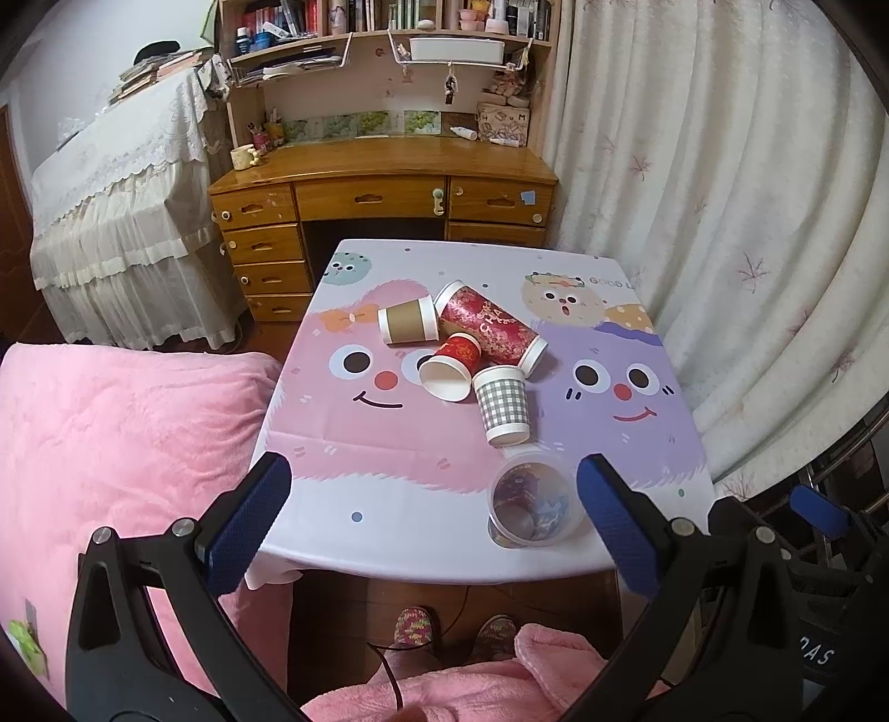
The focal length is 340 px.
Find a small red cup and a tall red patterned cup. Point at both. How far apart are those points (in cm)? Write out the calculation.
Small red cup: pixel (445, 374), depth ≈ 45.6 cm
Tall red patterned cup: pixel (510, 344), depth ≈ 47.7 cm
Gap across the image ≈ 10.1 cm
Depth gap = 47.7 − 45.6 = 2.1 cm
Total distance = √(gap across the image² + depth gap²) = √(10.1² + 2.1²) = 10.3 cm
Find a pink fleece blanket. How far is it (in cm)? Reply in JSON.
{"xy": [153, 410], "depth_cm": 56.4}
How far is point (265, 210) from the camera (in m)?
1.050
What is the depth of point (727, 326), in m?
0.422
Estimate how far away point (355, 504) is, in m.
0.377
